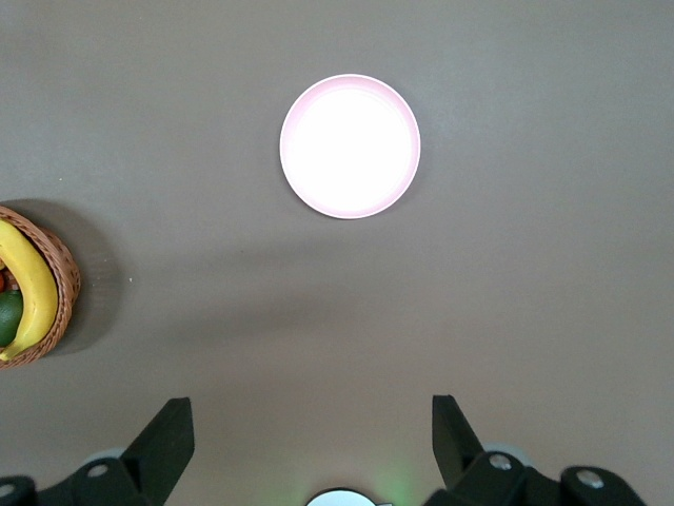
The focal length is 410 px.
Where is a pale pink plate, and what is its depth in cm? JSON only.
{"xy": [350, 146], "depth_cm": 57.8}
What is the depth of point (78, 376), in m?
0.67
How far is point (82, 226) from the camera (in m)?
0.62
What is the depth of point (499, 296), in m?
0.63
